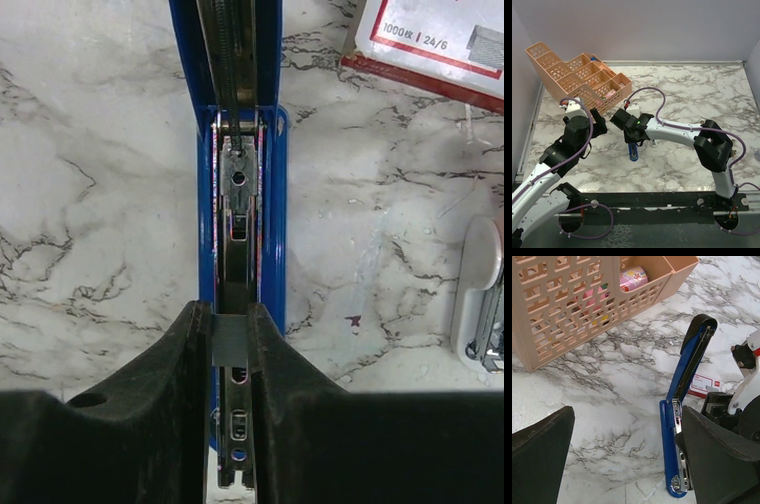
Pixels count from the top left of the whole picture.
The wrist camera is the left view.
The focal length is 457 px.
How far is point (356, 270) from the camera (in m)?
0.181
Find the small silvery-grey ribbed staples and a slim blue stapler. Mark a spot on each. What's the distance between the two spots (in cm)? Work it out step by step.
Small silvery-grey ribbed staples: pixel (229, 346), depth ≈ 14.8 cm
Slim blue stapler: pixel (271, 210), depth ≈ 15.3 cm
Difference across the image ≈ 4.7 cm
Depth difference = 15.3 − 14.8 = 0.5 cm
Straight-line distance = √(difference across the image² + depth difference²) = √(4.7² + 0.5²) = 4.7 cm
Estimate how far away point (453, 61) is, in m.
0.140
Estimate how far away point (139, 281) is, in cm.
18.9
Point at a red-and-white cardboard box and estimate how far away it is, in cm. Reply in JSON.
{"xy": [471, 47], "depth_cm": 13.8}
